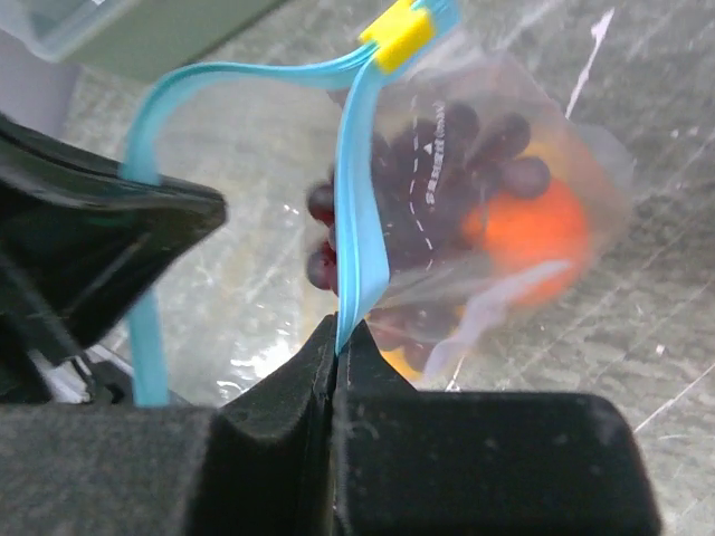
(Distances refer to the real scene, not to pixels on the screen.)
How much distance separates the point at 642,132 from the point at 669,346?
5.75 inches

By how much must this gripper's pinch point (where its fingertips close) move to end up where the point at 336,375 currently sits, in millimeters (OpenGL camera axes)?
(0, -3, 53)

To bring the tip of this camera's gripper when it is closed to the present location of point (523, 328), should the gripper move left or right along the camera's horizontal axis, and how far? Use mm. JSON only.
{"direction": "right", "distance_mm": 125}

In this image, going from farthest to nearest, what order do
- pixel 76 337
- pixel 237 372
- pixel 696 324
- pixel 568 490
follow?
1. pixel 237 372
2. pixel 696 324
3. pixel 76 337
4. pixel 568 490

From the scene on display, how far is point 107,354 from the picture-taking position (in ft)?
1.671

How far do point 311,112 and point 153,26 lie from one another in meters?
0.147

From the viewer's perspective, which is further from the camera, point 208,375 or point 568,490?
point 208,375

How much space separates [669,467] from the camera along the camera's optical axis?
1.036 feet

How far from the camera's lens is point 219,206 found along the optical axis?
201 millimetres

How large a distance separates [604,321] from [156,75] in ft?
1.497

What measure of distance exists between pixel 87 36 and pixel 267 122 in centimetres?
15.3

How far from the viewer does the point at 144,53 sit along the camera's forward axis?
433mm

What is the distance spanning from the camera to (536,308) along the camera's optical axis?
0.350 metres

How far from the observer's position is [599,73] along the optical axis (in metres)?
0.338

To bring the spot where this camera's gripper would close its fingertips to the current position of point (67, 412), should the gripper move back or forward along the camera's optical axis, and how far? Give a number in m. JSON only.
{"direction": "back", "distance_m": 0.116}

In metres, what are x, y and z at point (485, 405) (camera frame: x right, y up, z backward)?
(0.009, -0.010, -0.034)

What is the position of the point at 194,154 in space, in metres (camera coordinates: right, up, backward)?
(-0.159, 0.111, -0.475)

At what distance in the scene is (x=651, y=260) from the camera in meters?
0.323

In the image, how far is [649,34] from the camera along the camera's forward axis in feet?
1.070

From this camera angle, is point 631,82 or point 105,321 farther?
point 631,82

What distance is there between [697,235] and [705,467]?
151mm

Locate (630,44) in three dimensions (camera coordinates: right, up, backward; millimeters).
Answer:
(190, 156, -331)

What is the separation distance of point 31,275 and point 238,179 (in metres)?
0.320

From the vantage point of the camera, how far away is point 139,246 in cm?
17.4

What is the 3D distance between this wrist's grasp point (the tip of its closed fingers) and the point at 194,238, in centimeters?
8.6

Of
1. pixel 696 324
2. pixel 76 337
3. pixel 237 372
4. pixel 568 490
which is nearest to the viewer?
pixel 568 490

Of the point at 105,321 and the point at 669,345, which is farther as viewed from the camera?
the point at 669,345
